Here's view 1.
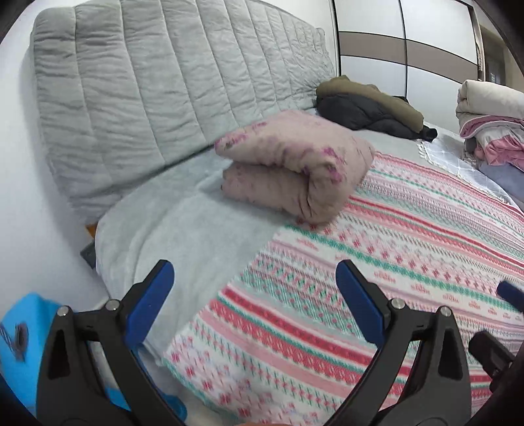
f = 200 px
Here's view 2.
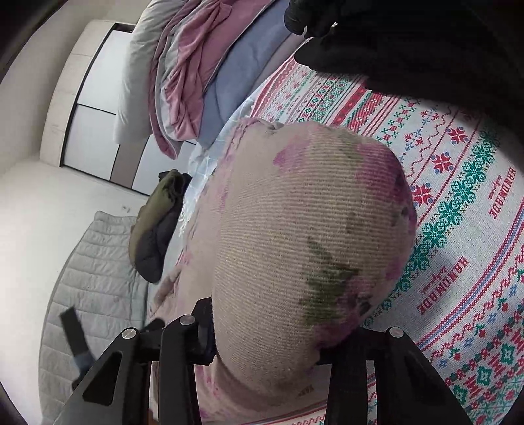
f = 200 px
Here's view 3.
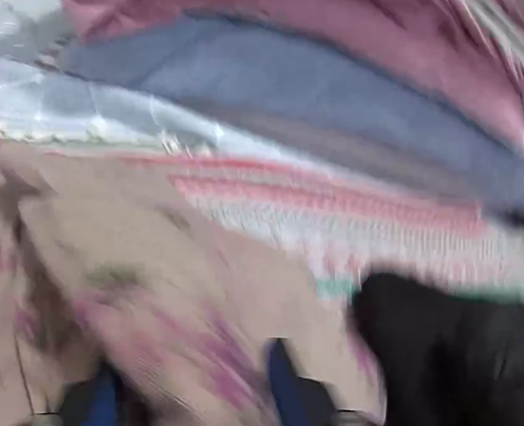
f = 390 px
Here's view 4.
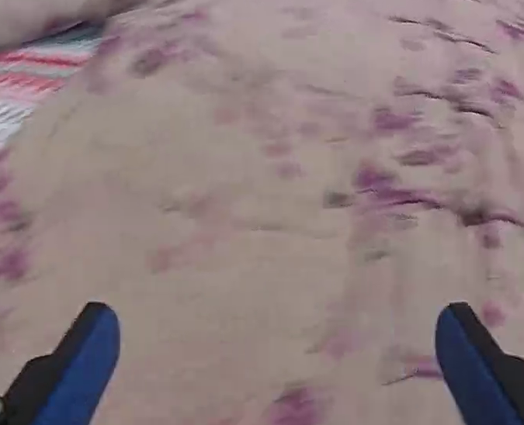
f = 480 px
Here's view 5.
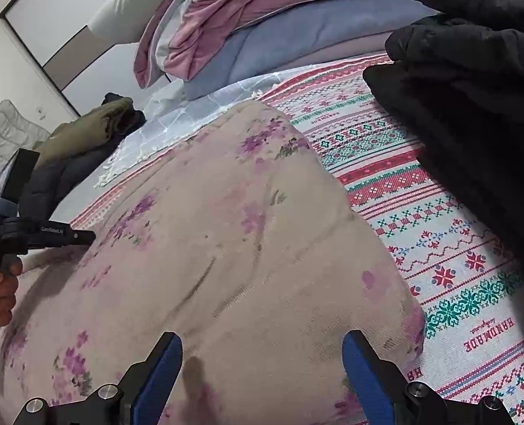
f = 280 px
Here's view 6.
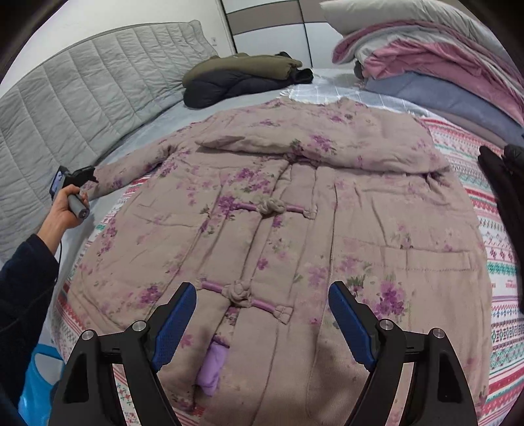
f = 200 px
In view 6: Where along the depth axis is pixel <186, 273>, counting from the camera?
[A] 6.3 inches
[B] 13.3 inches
[A]
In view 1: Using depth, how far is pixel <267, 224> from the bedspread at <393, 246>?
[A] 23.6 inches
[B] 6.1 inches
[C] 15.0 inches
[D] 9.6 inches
[D]
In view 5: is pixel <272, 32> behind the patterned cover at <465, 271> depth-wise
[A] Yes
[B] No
[A]
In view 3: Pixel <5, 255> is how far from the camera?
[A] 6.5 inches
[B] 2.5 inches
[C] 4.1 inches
[A]
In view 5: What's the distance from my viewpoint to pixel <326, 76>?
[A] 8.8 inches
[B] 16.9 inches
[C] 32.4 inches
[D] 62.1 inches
[B]
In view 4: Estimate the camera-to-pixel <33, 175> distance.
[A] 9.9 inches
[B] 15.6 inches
[A]
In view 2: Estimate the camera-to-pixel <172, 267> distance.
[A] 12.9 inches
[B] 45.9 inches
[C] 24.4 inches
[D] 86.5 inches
[C]
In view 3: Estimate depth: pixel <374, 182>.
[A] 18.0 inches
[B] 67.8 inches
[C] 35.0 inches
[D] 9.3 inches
[A]
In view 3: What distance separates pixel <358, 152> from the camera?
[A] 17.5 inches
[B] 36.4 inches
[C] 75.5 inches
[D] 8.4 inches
[A]
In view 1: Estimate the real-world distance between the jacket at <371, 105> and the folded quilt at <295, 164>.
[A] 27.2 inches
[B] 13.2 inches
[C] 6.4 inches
[A]
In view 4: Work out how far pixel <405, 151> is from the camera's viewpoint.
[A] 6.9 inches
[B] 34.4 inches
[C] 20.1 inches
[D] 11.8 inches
[D]
